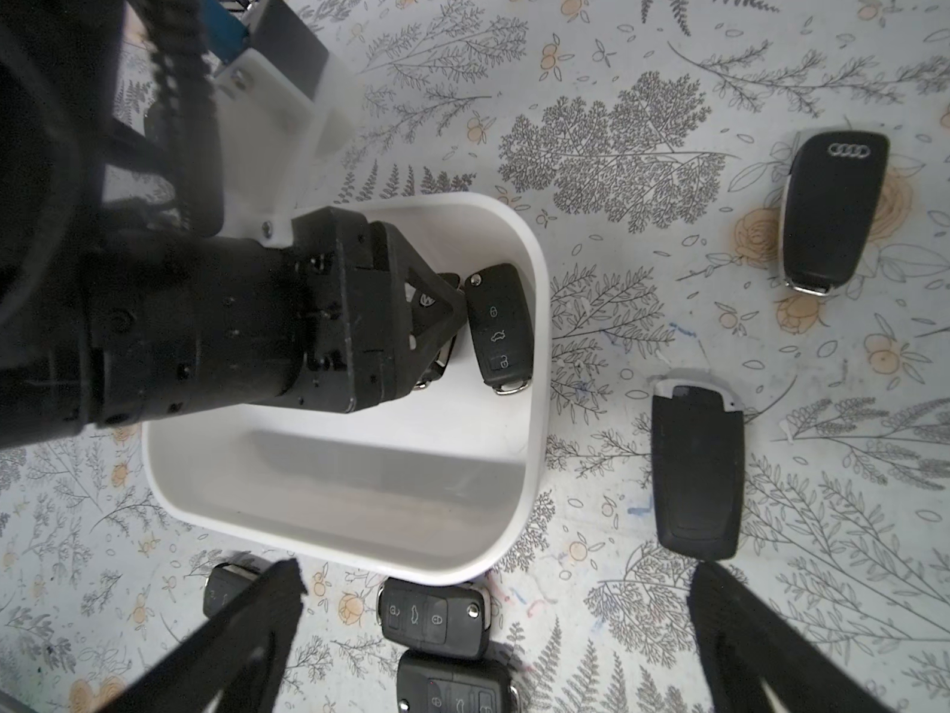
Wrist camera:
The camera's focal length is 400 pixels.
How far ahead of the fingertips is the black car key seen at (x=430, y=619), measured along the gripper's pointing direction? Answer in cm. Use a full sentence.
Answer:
Along where the gripper points, the separation between its tips and the black car key seen at (x=430, y=619) is 7.3 centimetres.
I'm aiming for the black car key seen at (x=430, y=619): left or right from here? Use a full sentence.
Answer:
Compared with the jaws, the black car key seen at (x=430, y=619) is off to the left.
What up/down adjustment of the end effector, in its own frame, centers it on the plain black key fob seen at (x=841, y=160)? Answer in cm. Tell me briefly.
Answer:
Go 8.0 centimetres up.
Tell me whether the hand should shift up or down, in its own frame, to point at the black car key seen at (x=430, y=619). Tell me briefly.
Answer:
Go down.
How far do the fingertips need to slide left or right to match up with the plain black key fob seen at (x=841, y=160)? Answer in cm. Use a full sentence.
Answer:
The left/right gap between the gripper fingers and the plain black key fob seen at (x=841, y=160) measures 15.4 centimetres to the right.
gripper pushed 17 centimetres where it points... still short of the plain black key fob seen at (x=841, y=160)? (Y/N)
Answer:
N
